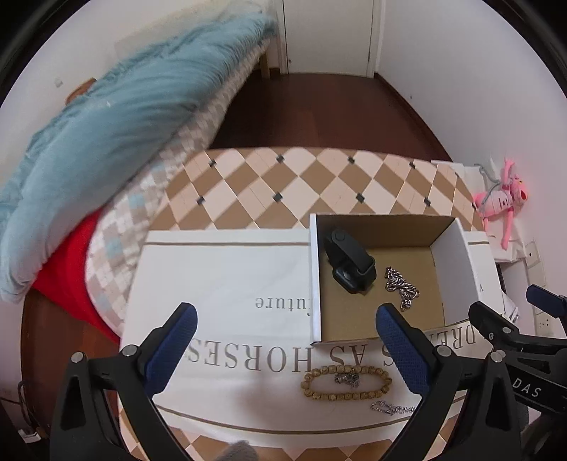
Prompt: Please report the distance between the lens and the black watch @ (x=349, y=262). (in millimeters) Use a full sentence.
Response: Seen from the camera, the black watch @ (x=349, y=262) lies at a depth of 213 mm.

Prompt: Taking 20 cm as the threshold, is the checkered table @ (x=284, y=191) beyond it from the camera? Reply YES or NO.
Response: YES

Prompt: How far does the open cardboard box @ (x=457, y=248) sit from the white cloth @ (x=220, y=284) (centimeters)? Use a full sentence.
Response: The segment joining the white cloth @ (x=220, y=284) and the open cardboard box @ (x=457, y=248) has a length of 28.9 cm.

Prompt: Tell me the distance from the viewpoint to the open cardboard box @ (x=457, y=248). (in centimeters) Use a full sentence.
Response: From the lens, the open cardboard box @ (x=457, y=248) is about 19.5 cm away.

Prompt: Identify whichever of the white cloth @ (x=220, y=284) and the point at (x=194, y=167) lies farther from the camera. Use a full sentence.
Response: Out of the white cloth @ (x=220, y=284) and the point at (x=194, y=167), the one further from the camera is the point at (x=194, y=167).

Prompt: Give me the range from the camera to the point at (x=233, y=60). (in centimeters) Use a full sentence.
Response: From the viewpoint of this photo, the point at (x=233, y=60) is 56.0 cm away.

